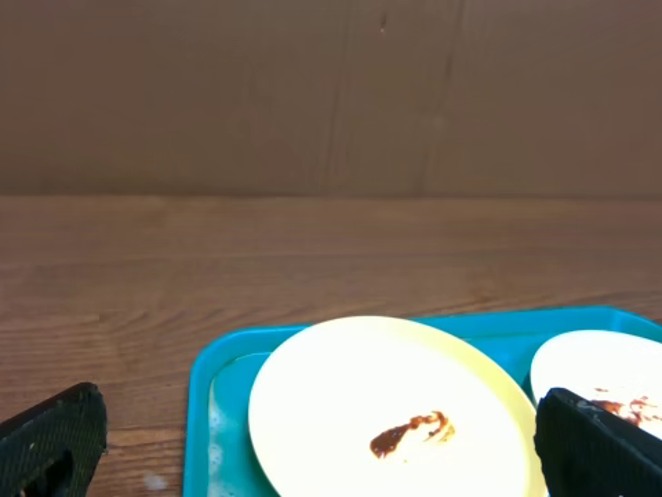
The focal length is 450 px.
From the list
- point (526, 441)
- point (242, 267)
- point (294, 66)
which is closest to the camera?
point (526, 441)

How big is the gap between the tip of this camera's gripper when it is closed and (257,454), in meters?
0.173

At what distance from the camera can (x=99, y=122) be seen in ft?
1.718

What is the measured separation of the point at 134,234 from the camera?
0.492 meters

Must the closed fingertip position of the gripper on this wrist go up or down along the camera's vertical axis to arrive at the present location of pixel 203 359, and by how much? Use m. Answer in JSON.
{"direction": "down", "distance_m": 0.044}

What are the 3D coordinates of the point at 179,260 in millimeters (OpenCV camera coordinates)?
(-154, 12, 453)

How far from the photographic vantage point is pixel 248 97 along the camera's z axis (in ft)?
1.782

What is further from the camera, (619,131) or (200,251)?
(619,131)

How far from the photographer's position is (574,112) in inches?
25.47

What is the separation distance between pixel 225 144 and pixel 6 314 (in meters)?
0.310

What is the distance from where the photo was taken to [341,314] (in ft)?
1.326

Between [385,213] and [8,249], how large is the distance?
1.419 ft

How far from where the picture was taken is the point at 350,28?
1.723 ft

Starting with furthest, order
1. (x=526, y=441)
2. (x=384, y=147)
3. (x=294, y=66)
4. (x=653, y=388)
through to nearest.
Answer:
(x=384, y=147) → (x=294, y=66) → (x=653, y=388) → (x=526, y=441)

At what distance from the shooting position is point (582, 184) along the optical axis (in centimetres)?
71.6

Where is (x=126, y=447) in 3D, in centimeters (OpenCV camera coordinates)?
(-12.3, 12.0, 26.4)

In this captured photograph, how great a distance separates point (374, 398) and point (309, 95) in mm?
387

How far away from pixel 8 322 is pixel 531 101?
65.6 centimetres

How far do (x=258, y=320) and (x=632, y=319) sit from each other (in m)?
0.342

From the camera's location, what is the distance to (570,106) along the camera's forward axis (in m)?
0.641

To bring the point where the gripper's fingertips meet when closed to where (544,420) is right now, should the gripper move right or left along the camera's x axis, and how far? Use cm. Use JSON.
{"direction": "right", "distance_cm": 4.8}

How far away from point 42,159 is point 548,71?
661 millimetres

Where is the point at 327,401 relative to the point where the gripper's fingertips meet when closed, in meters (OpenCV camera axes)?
(0.001, 0.069, 0.208)

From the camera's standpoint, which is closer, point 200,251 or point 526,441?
point 526,441

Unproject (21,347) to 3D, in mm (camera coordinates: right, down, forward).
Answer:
(-231, 74, 325)

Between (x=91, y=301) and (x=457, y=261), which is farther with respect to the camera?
(x=457, y=261)

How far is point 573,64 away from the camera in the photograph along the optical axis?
60.8 centimetres
